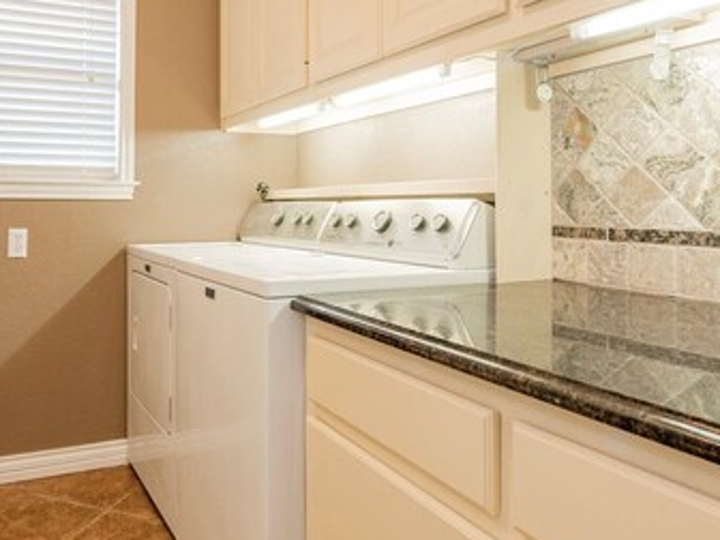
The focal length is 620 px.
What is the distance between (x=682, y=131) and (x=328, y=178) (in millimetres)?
1480

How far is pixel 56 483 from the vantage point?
240 cm

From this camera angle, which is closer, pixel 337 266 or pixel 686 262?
pixel 686 262

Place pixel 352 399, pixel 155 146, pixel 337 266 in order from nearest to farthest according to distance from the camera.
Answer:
pixel 352 399
pixel 337 266
pixel 155 146

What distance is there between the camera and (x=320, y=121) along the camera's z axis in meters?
2.60

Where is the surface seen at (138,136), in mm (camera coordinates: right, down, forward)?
(-953, -574, 2504)

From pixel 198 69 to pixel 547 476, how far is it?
90.7 inches

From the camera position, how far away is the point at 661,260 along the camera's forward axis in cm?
148

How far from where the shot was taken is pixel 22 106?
2266 mm

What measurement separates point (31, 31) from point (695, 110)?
2.27 m

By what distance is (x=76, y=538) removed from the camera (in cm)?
203

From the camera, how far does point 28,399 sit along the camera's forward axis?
2382mm

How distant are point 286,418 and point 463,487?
1.69 feet

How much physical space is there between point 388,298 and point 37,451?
6.03 ft

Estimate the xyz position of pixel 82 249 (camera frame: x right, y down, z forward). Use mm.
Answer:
(-1150, -81, 2423)

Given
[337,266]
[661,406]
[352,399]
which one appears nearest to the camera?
[661,406]

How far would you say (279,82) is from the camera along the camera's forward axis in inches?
84.3

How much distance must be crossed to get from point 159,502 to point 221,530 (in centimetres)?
69

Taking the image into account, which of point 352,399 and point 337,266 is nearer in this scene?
point 352,399

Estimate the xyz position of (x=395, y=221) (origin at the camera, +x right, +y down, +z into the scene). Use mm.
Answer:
(93, -150, 1893)

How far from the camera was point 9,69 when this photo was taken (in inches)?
87.3

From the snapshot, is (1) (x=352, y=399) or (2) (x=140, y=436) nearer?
(1) (x=352, y=399)

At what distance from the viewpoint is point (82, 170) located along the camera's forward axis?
7.96ft
